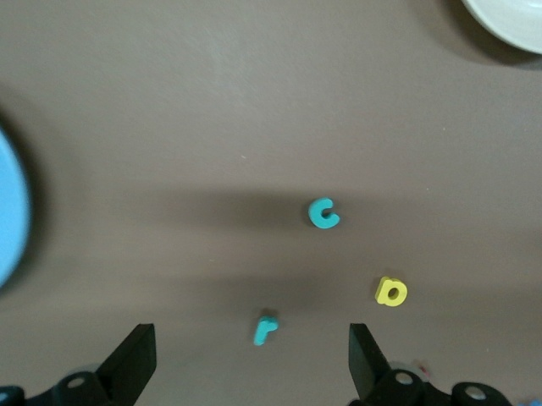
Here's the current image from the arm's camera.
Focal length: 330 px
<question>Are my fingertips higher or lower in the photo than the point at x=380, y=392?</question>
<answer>higher</answer>
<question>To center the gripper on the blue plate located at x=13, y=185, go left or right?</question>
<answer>left</answer>
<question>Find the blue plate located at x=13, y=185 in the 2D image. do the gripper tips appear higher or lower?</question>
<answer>lower</answer>
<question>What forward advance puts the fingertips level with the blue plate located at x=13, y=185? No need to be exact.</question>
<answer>8 cm</answer>
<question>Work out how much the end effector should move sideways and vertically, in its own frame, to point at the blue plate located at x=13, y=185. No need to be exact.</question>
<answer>18 cm to the left and 7 cm up</answer>
